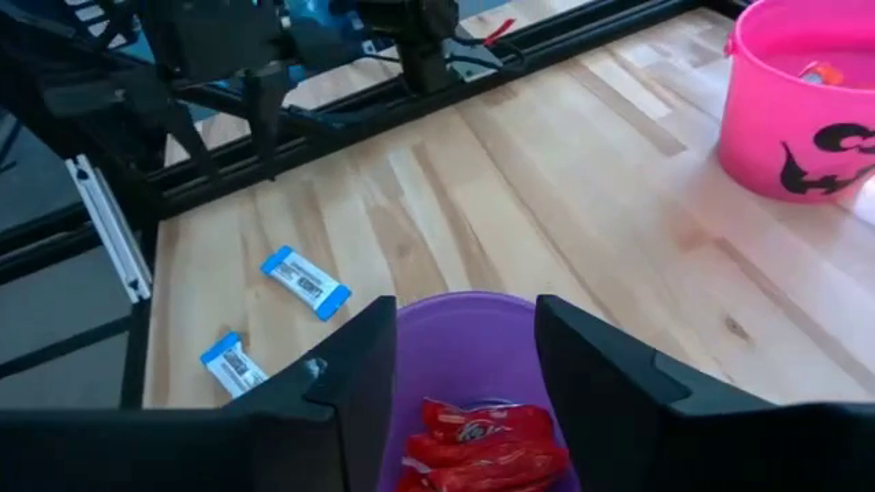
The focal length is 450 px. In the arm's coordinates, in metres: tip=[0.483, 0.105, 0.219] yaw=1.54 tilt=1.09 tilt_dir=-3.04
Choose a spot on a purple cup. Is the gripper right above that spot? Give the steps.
Purple cup: at (470, 325)
Spot straight below the gripper: below the image
Offset right in the image ≈ -0.022 m
Offset up in the image ≈ 0.068 m
Image right, in the arm's axes = (cos(yaw), sin(yaw)) = (cos(1.54), sin(1.54)) = (0.031, 1.000)
Image up, in the arm's axes = (-sin(yaw), cos(yaw)) = (-1.000, 0.031)
Move = offset right × image right + offset up × image up = -0.022 × (0.031, 1.000) + 0.068 × (-1.000, 0.031) = (-0.069, -0.020) m
New position = tip + move = (0.483, 0.105) + (-0.069, -0.020) = (0.414, 0.085) m
Distance to move = √((-0.069)² + (-0.020)²) = 0.072 m
Lined up (within 0.02 m)? 0.072 ≥ 0.02, so no
